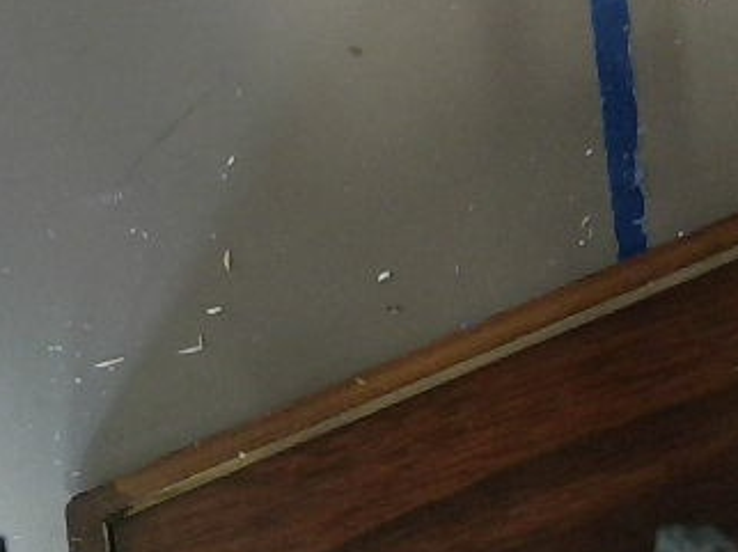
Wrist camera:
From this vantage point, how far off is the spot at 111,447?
It's 30.4 cm away.
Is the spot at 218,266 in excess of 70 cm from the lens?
no
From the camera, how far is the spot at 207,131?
25.1 cm or so.
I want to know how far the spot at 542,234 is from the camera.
I'd estimate 30.5 cm.
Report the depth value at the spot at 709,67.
It's roughly 28.7 cm from the lens.
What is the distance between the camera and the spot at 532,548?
The spot at 532,548 sits about 26.0 cm away.
